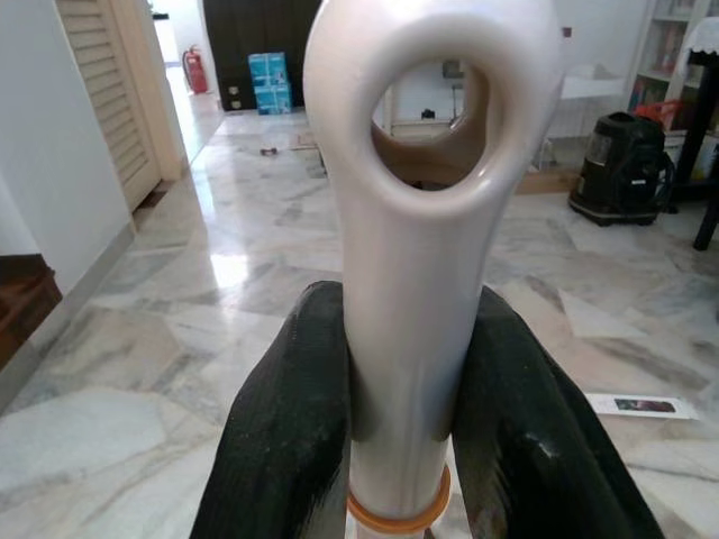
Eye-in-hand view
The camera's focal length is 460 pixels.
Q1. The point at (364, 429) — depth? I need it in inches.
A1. about 3.0 in

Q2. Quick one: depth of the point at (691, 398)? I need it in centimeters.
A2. about 107.8 cm

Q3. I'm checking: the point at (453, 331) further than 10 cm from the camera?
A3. no

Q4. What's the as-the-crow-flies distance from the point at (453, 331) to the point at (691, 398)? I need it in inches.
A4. about 51.0 in

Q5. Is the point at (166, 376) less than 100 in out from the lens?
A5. yes

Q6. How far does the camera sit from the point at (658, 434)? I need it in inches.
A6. about 39.0 in

